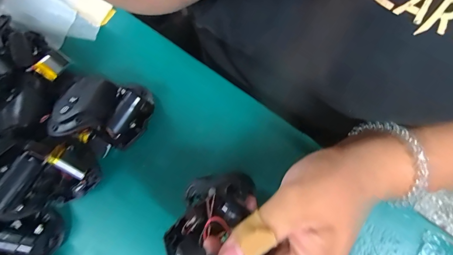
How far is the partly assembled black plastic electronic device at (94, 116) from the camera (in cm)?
24.4
